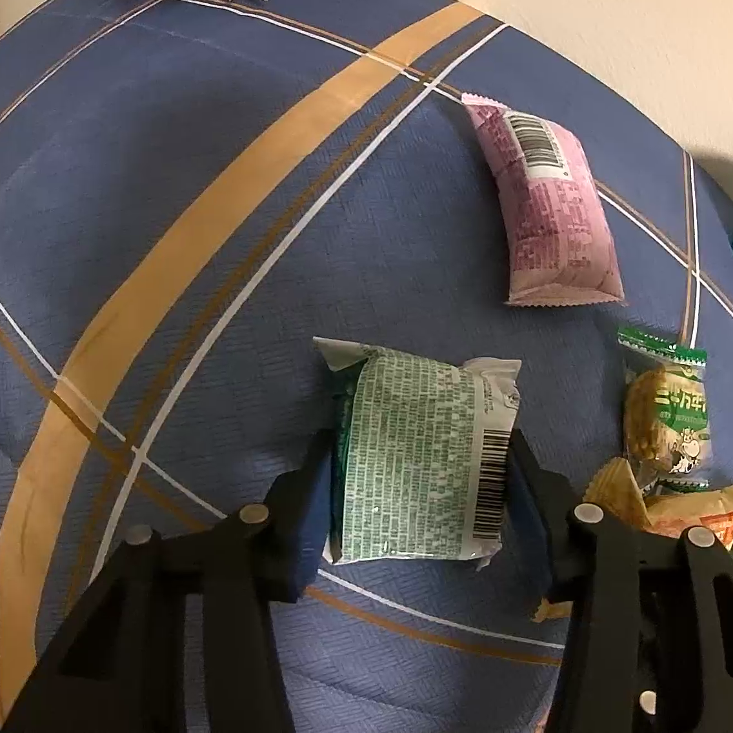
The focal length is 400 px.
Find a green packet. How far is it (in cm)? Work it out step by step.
Position in the image: (419, 472)
Opposite edges: (336, 450), (507, 450)
Apparent size = 507 - 336 = 171 px
True size ~ 4.7 cm
Distance = focal length * true size / apparent size = 400 * 4.7 / 171 = 11.0 cm
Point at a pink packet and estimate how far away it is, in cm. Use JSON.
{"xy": [559, 236], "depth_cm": 13.9}
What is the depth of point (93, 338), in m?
0.108
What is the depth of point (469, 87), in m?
0.201
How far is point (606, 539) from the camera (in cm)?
6.4
